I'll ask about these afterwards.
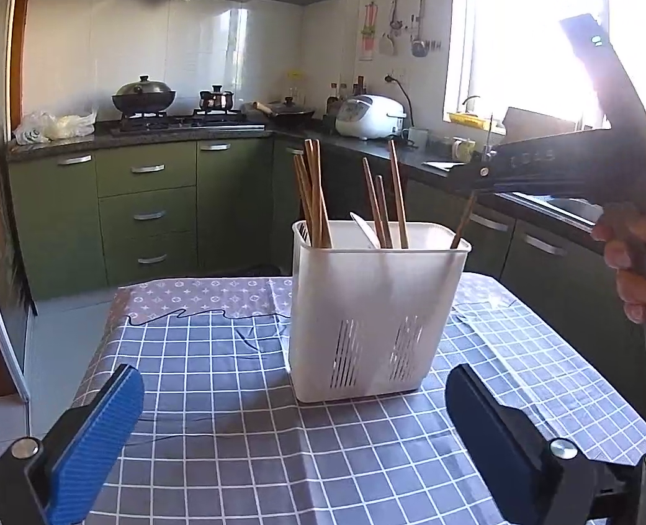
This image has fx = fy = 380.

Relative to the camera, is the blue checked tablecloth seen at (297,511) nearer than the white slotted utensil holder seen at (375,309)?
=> yes
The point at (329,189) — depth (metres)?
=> It's about 1.55 m away.
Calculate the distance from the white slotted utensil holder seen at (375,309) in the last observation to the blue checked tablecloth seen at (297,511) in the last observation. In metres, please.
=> roughly 0.17 m
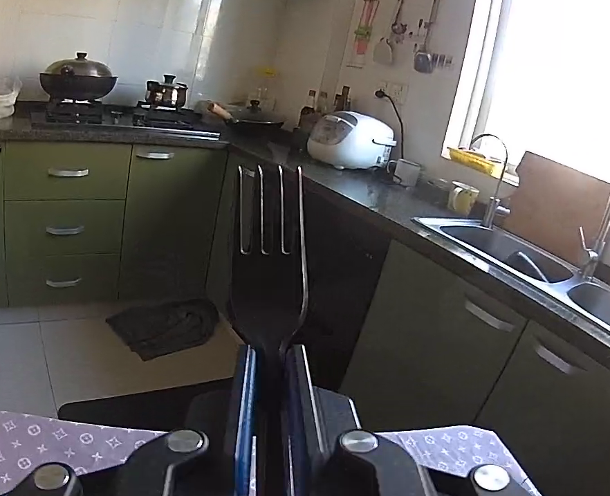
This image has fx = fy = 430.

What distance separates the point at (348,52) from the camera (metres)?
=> The depth is 1.86 m.
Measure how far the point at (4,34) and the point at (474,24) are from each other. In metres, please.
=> I get 1.94 m.
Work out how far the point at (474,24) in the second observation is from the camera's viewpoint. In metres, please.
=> About 1.38 m.
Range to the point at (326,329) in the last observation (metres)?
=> Approximately 1.25 m.
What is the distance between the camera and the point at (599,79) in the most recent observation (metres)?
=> Estimated at 1.11 m.
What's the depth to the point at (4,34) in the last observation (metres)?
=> 1.33 m from the camera.
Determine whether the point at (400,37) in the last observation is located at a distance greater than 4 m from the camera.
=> no
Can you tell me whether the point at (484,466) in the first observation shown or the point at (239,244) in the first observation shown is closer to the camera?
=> The point at (484,466) in the first observation shown, I think.
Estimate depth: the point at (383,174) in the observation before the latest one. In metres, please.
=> The depth is 1.27 m.
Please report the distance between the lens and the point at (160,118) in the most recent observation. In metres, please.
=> I'd estimate 1.65 m.
